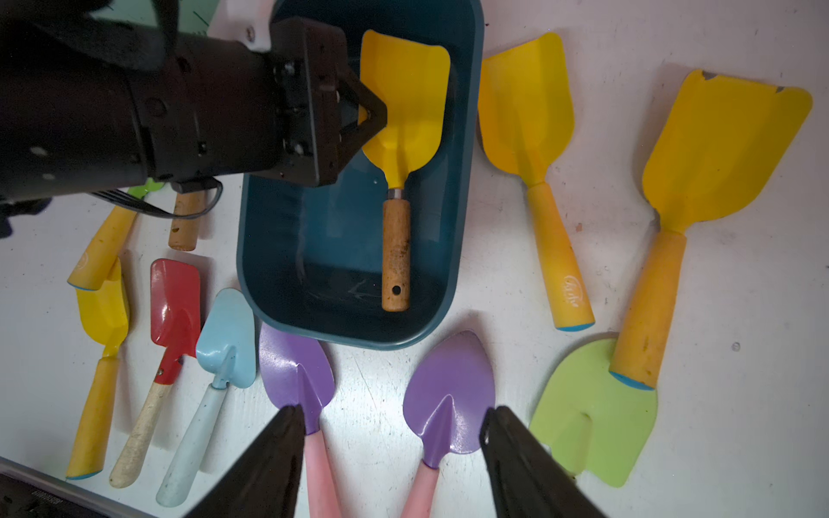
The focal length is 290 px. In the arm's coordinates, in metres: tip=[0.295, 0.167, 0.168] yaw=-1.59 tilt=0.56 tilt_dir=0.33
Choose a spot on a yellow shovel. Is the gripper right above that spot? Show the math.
Yellow shovel: at (404, 84)
Where the gripper would land: (441, 333)
Gap right in the image ≈ -0.027 m
Gap up in the image ≈ 0.186 m
Image right, in the arm's axes = (cos(yaw), sin(yaw)) = (cos(-1.59), sin(-1.59)) = (-0.019, -1.000)
Image up, in the arm's axes = (-sin(yaw), cos(yaw)) = (1.000, -0.019)
Move = gap right × image right + gap up × image up = -0.027 × (-0.019, -1.000) + 0.186 × (1.000, -0.019) = (0.187, 0.023) m
Goal = tip + move = (0.295, 0.167) + (0.187, 0.023) = (0.482, 0.190) m
Distance to move = √(0.187² + 0.023²) = 0.188 m
Lined up (within 0.02 m)? 0.188 ≥ 0.02, so no
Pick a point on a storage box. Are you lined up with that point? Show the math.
Storage box: at (287, 242)
Where the gripper would land: (441, 333)
Gap right in the image ≈ -0.143 m
Gap up in the image ≈ 0.073 m
Image right, in the arm's axes = (cos(yaw), sin(yaw)) = (cos(-1.59), sin(-1.59)) = (-0.019, -1.000)
Image up, in the arm's axes = (-sin(yaw), cos(yaw)) = (1.000, -0.019)
Move = gap right × image right + gap up × image up = -0.143 × (-0.019, -1.000) + 0.073 × (1.000, -0.019) = (0.076, 0.142) m
Goal = tip + move = (0.295, 0.167) + (0.076, 0.142) = (0.371, 0.309) m
Distance to move = √(0.076² + 0.142²) = 0.161 m
Lined up (within 0.02 m)? 0.161 ≥ 0.02, so no
